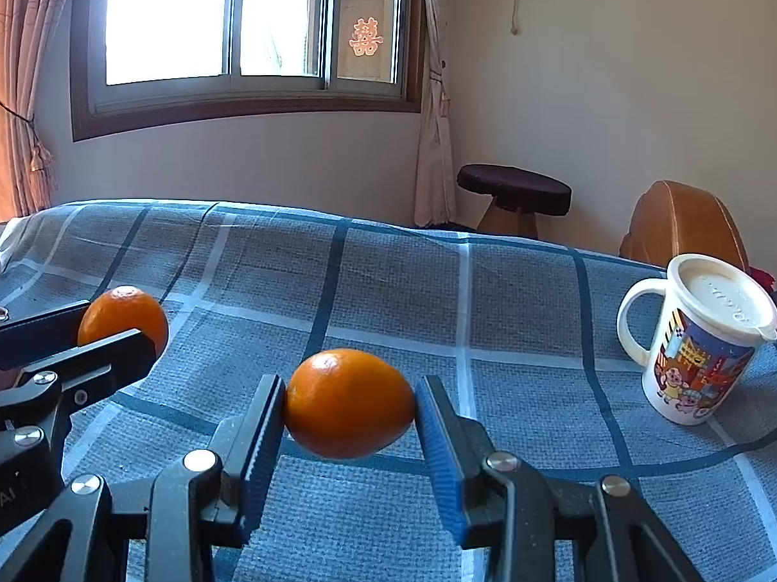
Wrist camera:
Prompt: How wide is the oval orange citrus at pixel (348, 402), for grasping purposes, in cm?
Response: 3.8

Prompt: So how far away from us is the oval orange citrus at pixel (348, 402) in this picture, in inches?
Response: 4.2

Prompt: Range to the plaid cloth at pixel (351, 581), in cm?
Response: 12.9

